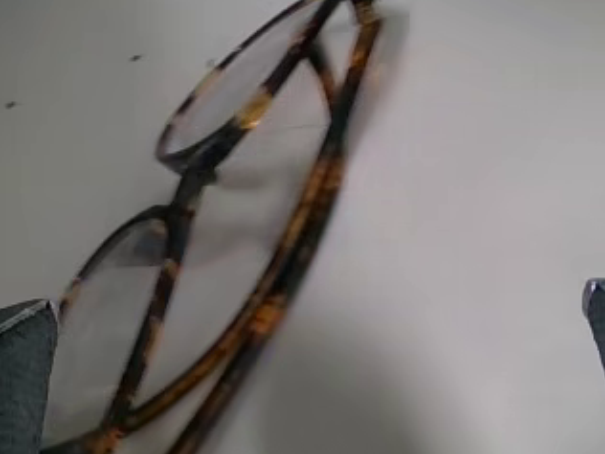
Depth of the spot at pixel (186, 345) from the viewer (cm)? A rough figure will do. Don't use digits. fifteen centimetres
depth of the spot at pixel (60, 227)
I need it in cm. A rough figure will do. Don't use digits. eighteen centimetres
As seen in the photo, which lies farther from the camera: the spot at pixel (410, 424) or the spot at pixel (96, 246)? the spot at pixel (96, 246)
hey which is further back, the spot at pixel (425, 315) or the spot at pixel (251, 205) the spot at pixel (251, 205)
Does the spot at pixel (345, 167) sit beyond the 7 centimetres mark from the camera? yes
